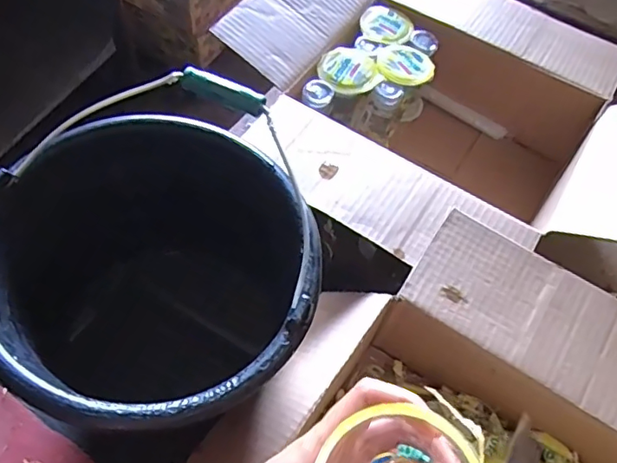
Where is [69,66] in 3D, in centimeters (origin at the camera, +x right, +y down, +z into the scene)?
(-61.3, -42.4, 133.2)

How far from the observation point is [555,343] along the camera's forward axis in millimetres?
501

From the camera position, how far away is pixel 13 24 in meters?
1.138

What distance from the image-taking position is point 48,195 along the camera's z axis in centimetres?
45.8

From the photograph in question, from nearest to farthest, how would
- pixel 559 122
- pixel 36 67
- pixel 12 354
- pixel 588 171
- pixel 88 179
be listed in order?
pixel 12 354 < pixel 88 179 < pixel 588 171 < pixel 559 122 < pixel 36 67

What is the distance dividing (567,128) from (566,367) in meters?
0.405

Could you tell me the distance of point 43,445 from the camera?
0.533 metres

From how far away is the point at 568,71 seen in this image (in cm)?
70.9

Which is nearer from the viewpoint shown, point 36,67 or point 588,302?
point 588,302

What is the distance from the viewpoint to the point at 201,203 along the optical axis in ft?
1.880

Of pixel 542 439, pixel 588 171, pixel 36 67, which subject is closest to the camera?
pixel 542 439

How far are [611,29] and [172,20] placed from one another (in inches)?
43.79

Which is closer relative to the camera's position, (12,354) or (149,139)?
(12,354)

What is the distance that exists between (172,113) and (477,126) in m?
0.495

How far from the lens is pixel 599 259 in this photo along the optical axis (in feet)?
2.309

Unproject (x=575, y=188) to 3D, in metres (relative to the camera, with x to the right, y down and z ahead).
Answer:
(0.294, -0.047, 0.605)

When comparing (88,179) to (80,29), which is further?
(80,29)

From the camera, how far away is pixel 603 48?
29.23 inches

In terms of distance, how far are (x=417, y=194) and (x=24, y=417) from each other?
0.479 m

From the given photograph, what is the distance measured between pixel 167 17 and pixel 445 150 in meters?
1.064

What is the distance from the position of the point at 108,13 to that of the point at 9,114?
370 mm

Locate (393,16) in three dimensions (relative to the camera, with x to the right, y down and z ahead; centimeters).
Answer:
(11.7, -29.7, 74.4)

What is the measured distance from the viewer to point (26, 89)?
4.129ft
